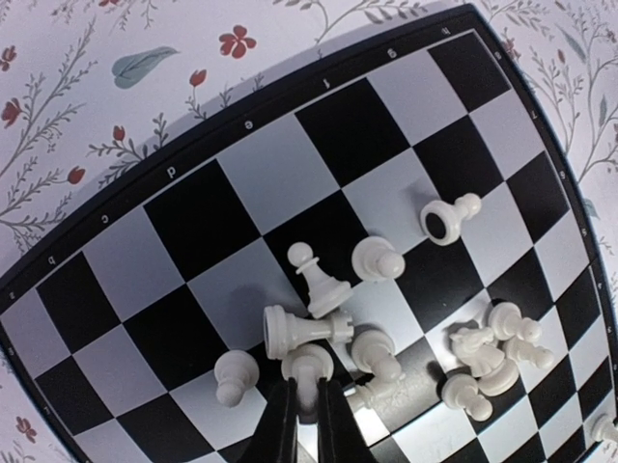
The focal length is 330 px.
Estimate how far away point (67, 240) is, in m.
0.105
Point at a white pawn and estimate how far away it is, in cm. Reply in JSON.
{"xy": [329, 293], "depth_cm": 9.7}
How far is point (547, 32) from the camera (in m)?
0.141
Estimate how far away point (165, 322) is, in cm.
10.8
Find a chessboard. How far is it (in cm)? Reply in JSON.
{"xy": [157, 279], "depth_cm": 10.8}
